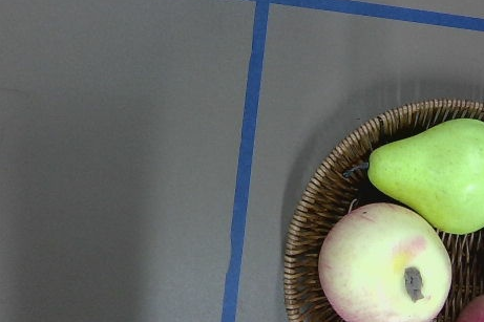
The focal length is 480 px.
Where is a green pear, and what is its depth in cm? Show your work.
Location: (450, 171)
Opposite edges: (426, 130), (466, 233)
Span in the image = sqrt((466 - 426)^2 + (233 - 130)^2) = 110 px
Physical span: about 7.0 cm
Depth = focal length * physical span / span in the image = 480 * 7.0 / 110 = 30.5 cm
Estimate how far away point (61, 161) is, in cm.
33.7
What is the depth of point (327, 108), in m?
0.363
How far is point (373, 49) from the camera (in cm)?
36.7
